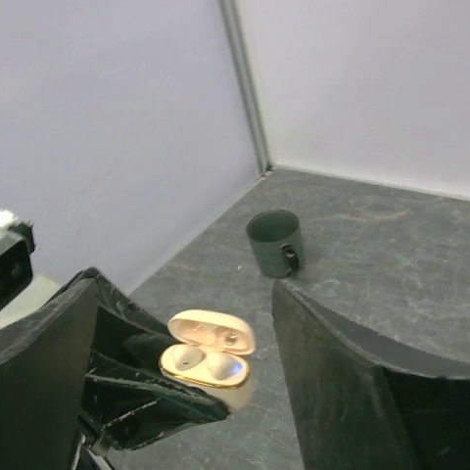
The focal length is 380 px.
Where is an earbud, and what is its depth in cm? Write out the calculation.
Pixel: (187, 356)
Edge pixels: (174, 360), (200, 350)
Size in pixels = sqrt((200 - 174)^2 + (360 - 350)^2) = 28 px
True size: about 1.7 cm
Distance = focal length * true size / size in pixels = 380 * 1.7 / 28 = 23.1 cm
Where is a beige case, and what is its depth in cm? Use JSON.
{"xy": [213, 332], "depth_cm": 22.0}
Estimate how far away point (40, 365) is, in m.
0.093
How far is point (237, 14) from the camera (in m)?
0.816
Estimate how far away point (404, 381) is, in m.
0.060
